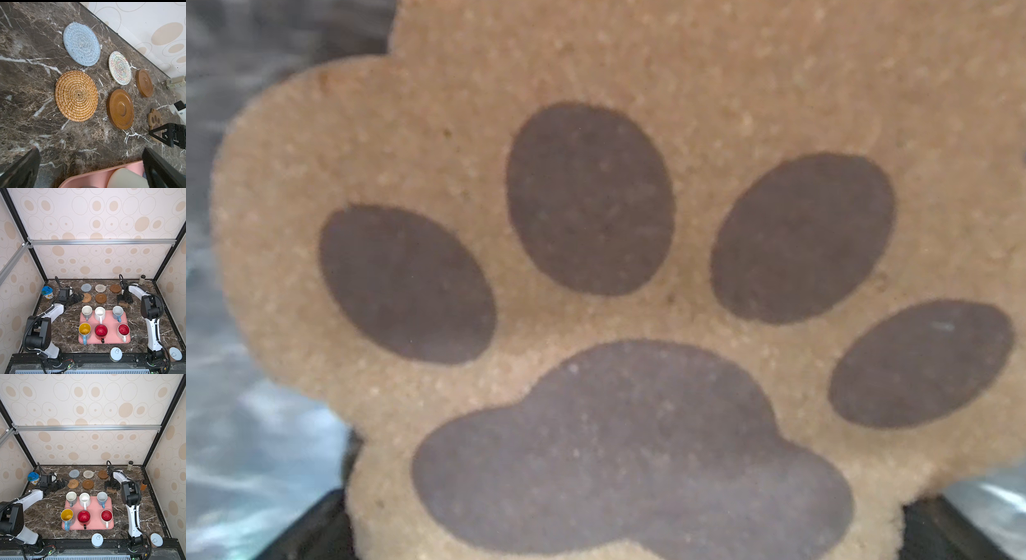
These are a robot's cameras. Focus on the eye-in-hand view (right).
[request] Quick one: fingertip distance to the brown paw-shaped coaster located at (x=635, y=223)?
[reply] Close to 5cm.
